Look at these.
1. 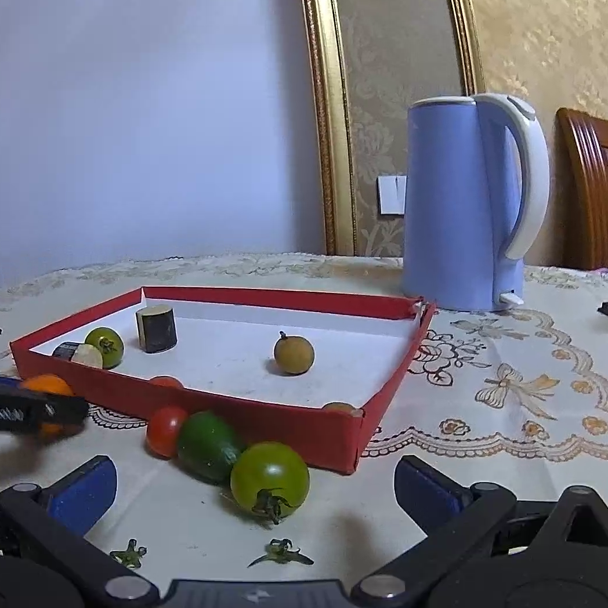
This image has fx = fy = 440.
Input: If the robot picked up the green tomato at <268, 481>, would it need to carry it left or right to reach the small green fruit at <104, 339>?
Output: left
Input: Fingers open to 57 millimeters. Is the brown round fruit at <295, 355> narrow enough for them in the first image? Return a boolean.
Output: true
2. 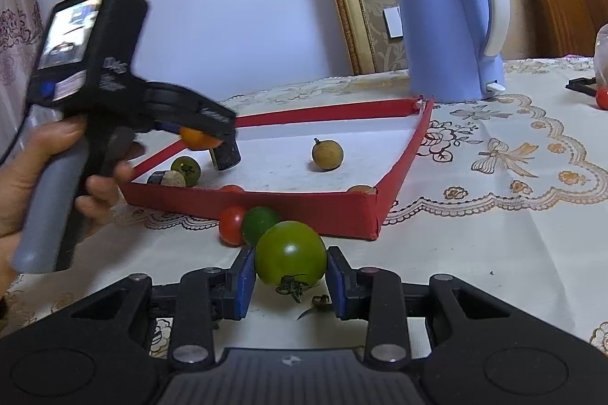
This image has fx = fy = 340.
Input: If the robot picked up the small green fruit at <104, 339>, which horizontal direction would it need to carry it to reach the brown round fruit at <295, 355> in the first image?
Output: right
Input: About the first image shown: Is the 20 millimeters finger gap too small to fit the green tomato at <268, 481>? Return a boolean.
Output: true
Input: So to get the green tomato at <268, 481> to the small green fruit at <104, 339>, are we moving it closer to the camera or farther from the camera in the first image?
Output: farther
